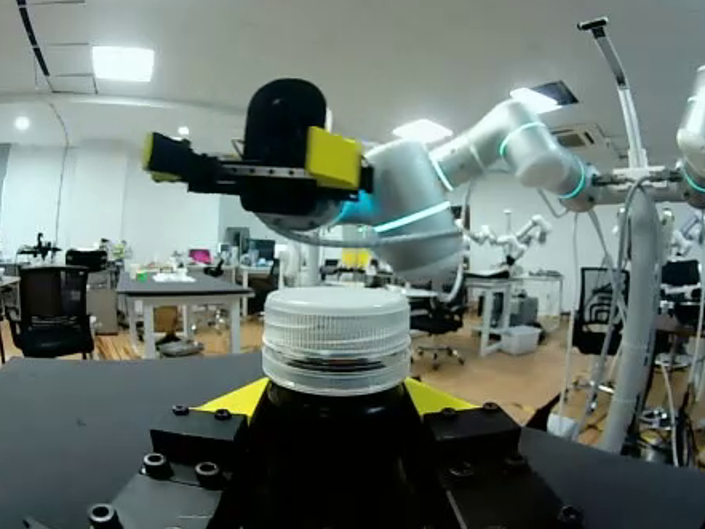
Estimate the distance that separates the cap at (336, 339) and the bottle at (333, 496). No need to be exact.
46 millimetres
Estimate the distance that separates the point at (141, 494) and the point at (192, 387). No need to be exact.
517 millimetres
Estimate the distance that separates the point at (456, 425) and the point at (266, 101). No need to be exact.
276 millimetres
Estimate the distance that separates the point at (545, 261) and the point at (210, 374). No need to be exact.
5632 millimetres
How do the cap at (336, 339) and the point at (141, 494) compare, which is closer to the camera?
the point at (141, 494)
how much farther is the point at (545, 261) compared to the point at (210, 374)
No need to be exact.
4427 millimetres
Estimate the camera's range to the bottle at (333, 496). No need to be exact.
79 millimetres
